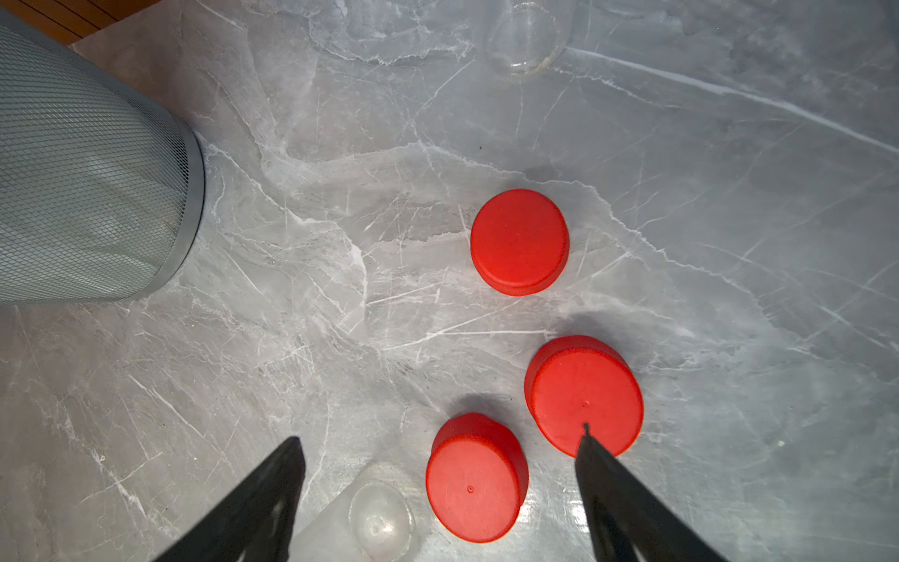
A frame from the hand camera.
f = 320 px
Operator: I want to touch the empty lidless jar seen at [382, 518]. How should I move, in my own frame?
a) right by 47mm, down by 190mm, forward by 83mm
b) left by 47mm, down by 190mm, forward by 83mm
c) left by 47mm, up by 190mm, forward by 83mm
d) right by 47mm, up by 190mm, forward by 83mm
Robot: b) left by 47mm, down by 190mm, forward by 83mm
